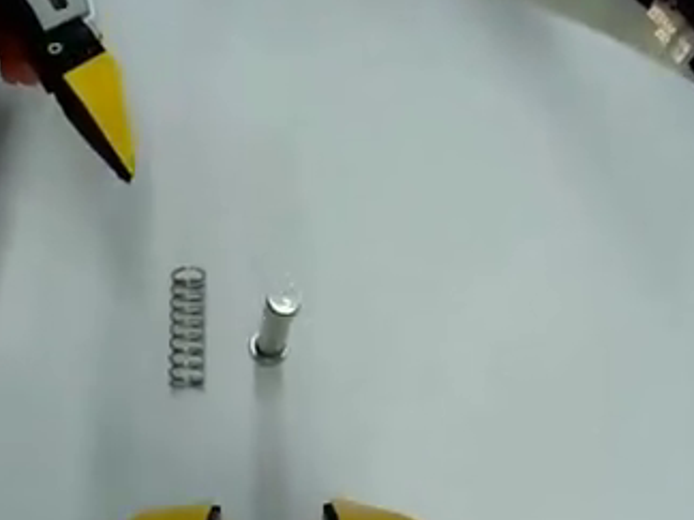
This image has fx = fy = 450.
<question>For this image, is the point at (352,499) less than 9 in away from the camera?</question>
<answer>Yes</answer>
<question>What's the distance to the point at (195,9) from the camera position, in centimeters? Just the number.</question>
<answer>31</answer>
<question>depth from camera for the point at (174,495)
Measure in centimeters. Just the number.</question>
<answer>15</answer>
